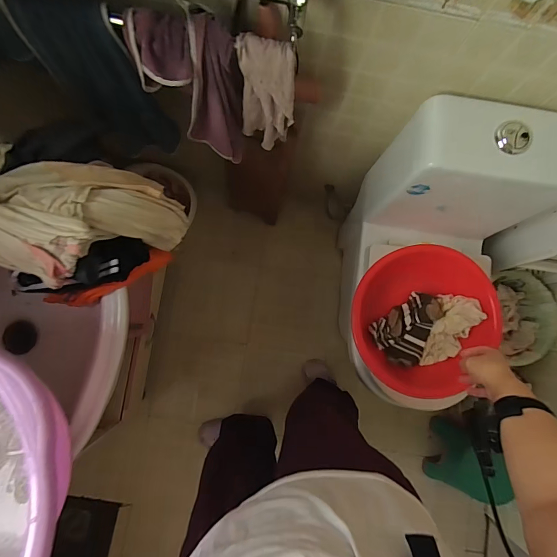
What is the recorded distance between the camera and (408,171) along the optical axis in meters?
0.723

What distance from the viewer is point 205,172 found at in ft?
3.887

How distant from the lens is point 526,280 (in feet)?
3.599

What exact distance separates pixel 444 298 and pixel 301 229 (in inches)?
20.46

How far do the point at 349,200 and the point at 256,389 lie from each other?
28.74 inches

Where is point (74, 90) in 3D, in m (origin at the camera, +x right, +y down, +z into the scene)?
(-0.367, -0.339, 0.642)

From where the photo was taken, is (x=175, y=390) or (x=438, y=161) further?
(x=175, y=390)

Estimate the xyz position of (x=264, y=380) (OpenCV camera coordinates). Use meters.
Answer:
(-0.049, 0.358, 1.255)

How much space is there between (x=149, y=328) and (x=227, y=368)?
1.056 feet

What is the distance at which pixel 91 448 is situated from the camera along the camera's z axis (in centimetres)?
112.5

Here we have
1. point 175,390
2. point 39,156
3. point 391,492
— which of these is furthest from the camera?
point 175,390

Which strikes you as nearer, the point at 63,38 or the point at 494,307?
the point at 63,38

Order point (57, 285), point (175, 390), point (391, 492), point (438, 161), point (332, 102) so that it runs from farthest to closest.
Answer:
point (175, 390) → point (332, 102) → point (438, 161) → point (57, 285) → point (391, 492)

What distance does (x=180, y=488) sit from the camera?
1202mm

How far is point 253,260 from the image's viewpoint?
1.275 m

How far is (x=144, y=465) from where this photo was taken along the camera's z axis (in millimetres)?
1183

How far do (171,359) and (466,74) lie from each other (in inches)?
44.37

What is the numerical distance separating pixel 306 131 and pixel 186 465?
1.122m

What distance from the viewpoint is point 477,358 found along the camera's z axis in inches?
23.12

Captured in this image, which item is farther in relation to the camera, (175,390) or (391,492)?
(175,390)

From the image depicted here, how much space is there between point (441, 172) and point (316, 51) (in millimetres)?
323

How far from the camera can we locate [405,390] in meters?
0.913

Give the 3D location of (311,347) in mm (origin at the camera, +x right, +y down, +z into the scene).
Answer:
(115, 240, 1235)
